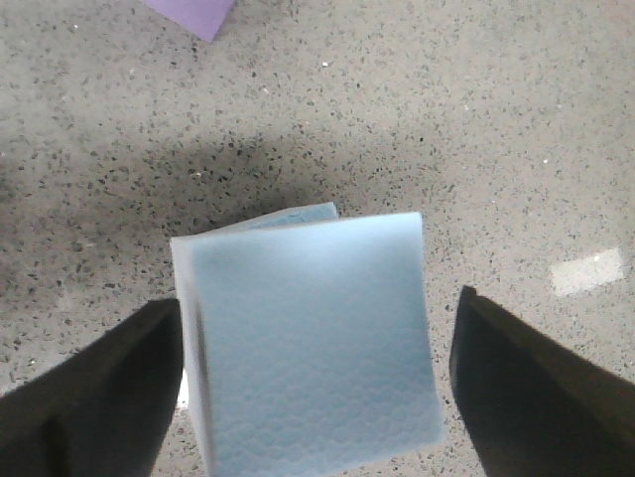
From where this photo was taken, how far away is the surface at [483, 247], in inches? 11.0
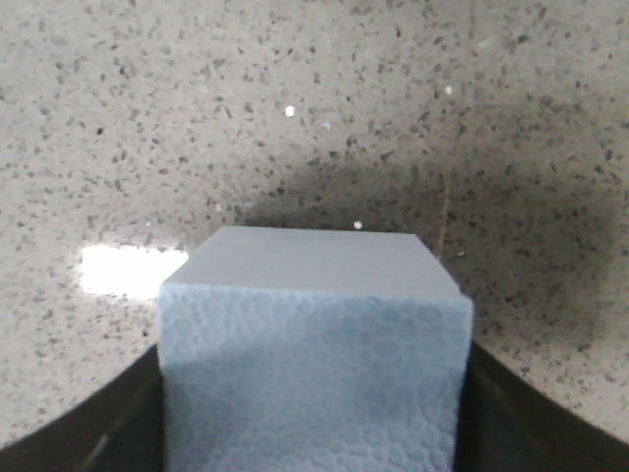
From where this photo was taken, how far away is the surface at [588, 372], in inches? 6.2
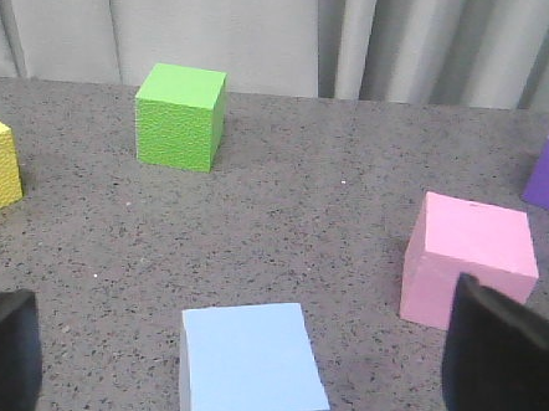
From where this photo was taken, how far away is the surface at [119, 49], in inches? 22.5
